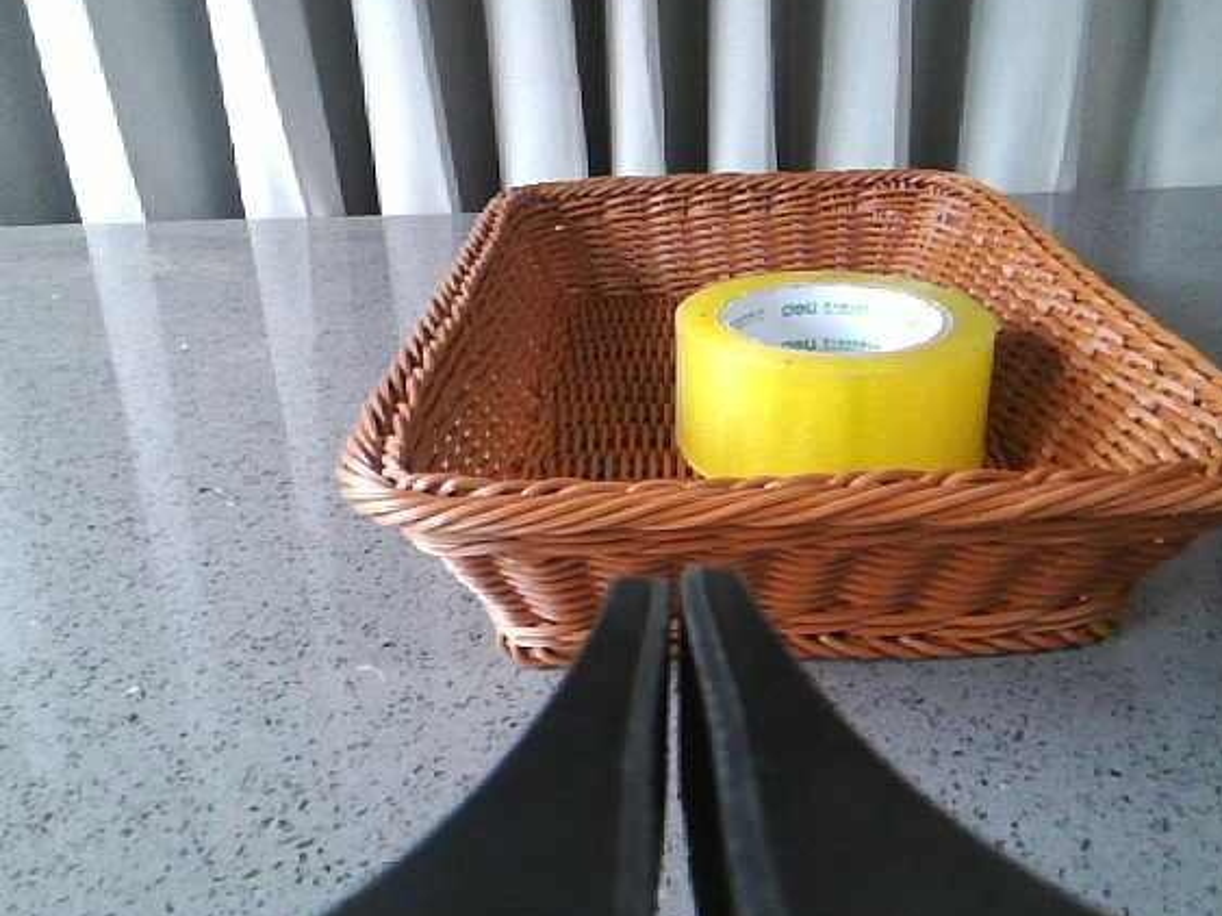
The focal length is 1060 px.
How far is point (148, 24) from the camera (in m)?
0.707
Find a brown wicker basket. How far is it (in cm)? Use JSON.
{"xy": [513, 443], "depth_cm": 36.8}
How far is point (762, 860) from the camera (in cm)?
6.5
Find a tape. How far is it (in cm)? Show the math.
Location: (808, 367)
Edge pixels: (678, 374), (990, 374)
Size in pixels = 990 - 678 = 312 px
Physical size ≈ 10.3 cm
Distance = focal length × physical size / size in pixels = 1060 × 10.3 / 312 = 35.0 cm
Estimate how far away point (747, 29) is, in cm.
70.9
